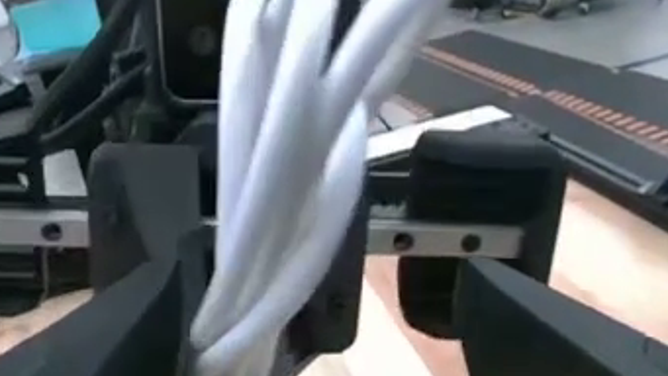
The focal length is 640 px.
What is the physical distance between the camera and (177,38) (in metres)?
0.18

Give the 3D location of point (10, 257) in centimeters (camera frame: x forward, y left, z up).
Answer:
(18.2, 9.8, -2.1)

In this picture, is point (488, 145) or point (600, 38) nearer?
point (488, 145)

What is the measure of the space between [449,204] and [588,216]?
405 mm

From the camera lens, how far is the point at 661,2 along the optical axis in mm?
4227

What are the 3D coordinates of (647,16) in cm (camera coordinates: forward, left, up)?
(402.6, -186.8, 103.5)

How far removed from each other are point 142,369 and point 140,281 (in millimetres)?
15

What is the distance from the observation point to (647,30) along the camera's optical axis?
379.5 cm

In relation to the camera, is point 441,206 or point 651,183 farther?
point 651,183

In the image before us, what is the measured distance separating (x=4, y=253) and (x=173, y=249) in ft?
0.23

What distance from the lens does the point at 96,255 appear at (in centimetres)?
15.9

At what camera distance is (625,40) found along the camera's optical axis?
12.208 ft

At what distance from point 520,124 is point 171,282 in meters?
0.63

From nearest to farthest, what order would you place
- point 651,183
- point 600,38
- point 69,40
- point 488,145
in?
point 488,145 → point 651,183 → point 69,40 → point 600,38

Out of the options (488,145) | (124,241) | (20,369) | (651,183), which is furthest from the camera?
(651,183)

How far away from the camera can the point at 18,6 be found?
3.061 ft

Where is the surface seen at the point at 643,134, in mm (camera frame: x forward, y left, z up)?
(2628, -1198, 213)

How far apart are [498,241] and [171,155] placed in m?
0.10

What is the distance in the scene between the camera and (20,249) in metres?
0.18

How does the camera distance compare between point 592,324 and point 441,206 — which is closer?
point 592,324

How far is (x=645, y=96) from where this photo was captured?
2.95 metres

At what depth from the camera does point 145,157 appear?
0.15 m

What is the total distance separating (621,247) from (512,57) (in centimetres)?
346.5
